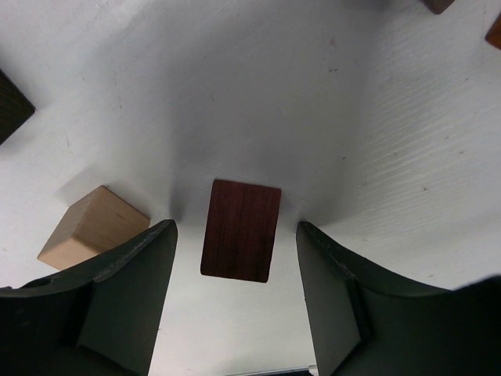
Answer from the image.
- A pointer held at the tan cube at (102, 221) should indicate the maroon block at (243, 218). Which way in the image does it aim horizontally, left or right?
- Right.
- Scanning the image like a line of Arabic text, which would you come to first, the tan cube at (102, 221) or the maroon block at (243, 218)?
- The maroon block.
